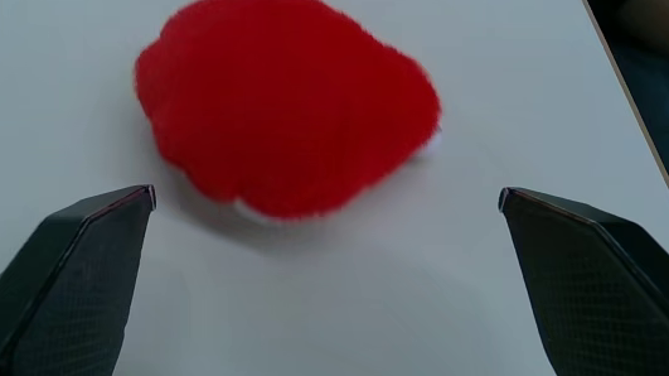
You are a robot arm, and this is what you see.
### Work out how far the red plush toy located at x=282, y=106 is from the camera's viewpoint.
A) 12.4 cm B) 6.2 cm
A) 12.4 cm

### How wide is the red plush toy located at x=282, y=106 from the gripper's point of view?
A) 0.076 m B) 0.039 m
A) 0.076 m

